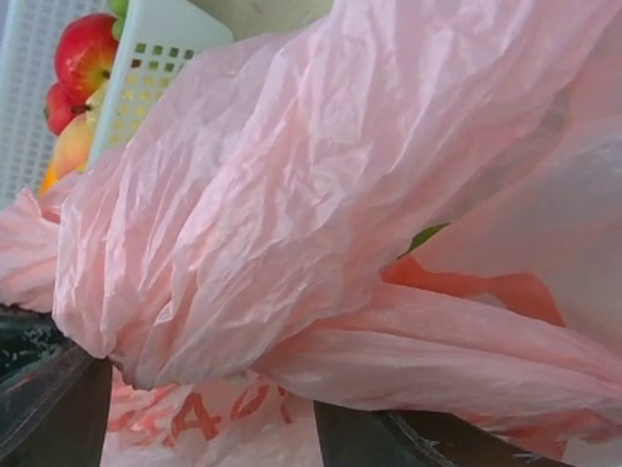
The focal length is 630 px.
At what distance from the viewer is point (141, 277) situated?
0.11 meters

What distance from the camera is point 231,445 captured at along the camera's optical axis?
13.5 centimetres

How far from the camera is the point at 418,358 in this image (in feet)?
0.34

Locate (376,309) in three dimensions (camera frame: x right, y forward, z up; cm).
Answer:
(1.1, 10.9, -1.3)

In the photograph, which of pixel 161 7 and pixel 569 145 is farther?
pixel 161 7

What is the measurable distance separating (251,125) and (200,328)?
0.115ft

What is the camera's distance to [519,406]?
0.351 feet

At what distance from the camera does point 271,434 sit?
138 millimetres

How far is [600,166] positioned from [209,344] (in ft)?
0.23

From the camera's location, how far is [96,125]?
426mm

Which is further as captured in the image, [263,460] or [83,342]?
[263,460]

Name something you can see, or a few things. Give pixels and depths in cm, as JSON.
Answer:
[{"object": "bag", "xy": [402, 182], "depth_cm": 9.9}]

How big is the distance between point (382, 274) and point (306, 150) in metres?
0.03

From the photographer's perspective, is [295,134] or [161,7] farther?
[161,7]

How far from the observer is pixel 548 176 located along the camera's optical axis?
115 millimetres

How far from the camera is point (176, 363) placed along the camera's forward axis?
0.11 metres

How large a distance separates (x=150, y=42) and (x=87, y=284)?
307 millimetres

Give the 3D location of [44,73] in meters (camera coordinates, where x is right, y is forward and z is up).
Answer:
(-0.257, 0.579, 0.155)
